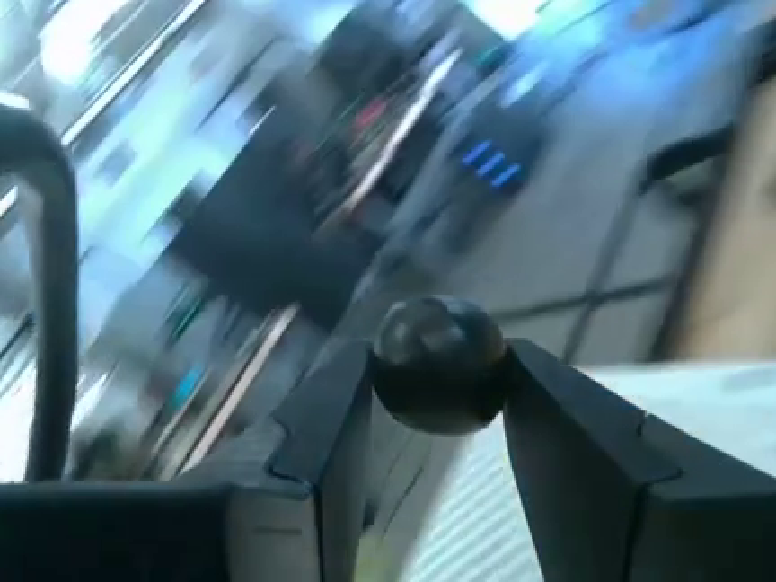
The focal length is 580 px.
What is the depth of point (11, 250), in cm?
340.5
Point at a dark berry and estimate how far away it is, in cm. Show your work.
Position in the image: (437, 363)
Opposite edges: (435, 433), (442, 296)
Size in pixels = √((442 − 435)² + (433 − 296)²) = 137 px
Real size ≈ 2.3 cm
Distance from the camera = focal length × real size / size in pixels = 580 × 2.3 / 137 = 9.7 cm
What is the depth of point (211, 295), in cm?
353.1
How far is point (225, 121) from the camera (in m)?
3.653
